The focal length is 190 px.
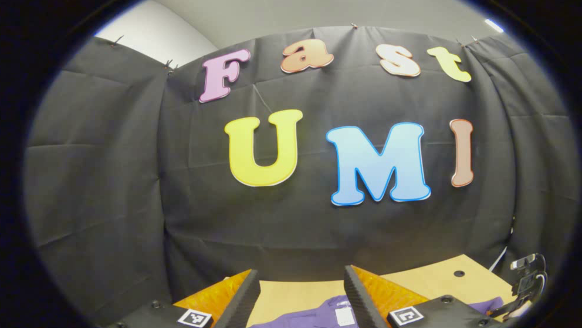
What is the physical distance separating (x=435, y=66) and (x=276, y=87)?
902 mm

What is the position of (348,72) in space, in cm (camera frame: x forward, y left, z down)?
(80.9, -27.4, -52.8)

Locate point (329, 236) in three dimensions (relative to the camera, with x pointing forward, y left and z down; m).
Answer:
(0.712, -0.158, 0.336)

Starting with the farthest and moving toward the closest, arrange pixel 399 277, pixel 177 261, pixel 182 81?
1. pixel 182 81
2. pixel 177 261
3. pixel 399 277

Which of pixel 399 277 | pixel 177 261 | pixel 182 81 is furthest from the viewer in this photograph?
pixel 182 81

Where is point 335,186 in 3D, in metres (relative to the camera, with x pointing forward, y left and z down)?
(0.736, -0.179, 0.102)

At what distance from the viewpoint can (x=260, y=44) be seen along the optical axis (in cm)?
102.8

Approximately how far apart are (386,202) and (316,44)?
104.7 cm

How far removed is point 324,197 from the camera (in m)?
0.740

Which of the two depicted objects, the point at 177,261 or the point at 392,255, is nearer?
the point at 392,255

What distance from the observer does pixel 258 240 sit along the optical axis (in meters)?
0.785

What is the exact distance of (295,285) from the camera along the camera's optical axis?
2.214 feet

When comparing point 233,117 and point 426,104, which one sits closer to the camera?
point 426,104

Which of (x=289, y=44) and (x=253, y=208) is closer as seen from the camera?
(x=253, y=208)

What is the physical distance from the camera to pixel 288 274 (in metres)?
0.734

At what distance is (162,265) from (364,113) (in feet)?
4.960

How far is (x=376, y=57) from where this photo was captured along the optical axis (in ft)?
2.531

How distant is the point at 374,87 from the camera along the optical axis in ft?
2.488

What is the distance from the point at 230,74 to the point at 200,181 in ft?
2.531

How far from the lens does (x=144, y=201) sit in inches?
34.50

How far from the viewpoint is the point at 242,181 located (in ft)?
2.814

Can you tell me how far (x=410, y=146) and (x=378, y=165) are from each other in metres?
0.177

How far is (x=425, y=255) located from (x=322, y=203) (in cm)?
63.6
